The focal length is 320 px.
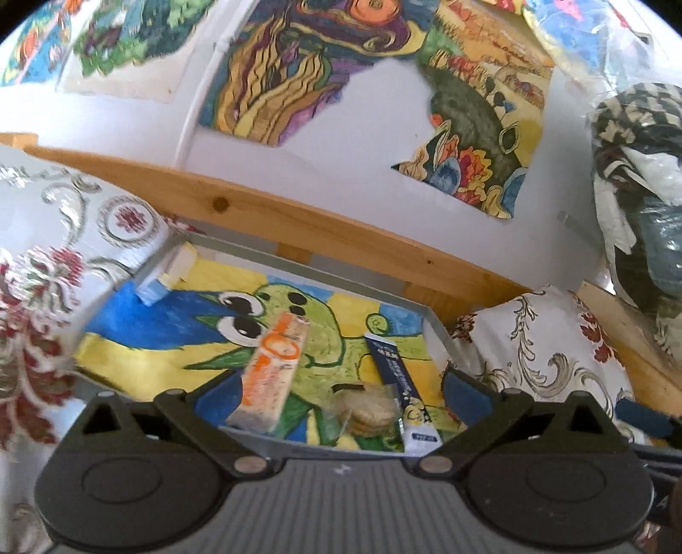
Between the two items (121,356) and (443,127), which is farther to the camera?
(443,127)

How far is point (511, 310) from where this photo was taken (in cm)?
37.8

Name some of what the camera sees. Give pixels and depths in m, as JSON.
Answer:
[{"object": "dark blue sachet", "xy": [403, 391], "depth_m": 0.288}, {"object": "orange snack bar", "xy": [273, 375], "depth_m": 0.224}, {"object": "grey box", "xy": [323, 277], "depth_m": 0.407}, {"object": "biscuit pack", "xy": [366, 409], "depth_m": 0.242}]

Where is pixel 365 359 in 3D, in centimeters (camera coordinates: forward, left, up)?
(33.8, -2.3, -6.8)

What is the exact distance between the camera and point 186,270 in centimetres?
33.1

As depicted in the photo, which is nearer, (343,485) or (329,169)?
(343,485)

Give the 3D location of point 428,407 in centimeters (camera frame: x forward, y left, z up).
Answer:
(29.2, -8.3, -11.0)

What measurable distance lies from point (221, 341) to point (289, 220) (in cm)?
17.6

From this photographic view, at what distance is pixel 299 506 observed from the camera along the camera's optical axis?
48 millimetres

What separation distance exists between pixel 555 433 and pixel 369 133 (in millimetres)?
445

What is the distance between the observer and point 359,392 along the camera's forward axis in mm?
255

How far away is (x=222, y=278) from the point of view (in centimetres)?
35.3

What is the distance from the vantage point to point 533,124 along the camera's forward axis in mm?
432

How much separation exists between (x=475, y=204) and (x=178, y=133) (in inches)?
18.74

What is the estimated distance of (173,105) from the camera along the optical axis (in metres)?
0.345

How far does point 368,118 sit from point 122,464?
0.469m

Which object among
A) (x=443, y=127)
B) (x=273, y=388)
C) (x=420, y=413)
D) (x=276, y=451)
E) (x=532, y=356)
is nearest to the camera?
(x=276, y=451)

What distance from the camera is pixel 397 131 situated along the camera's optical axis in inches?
16.47
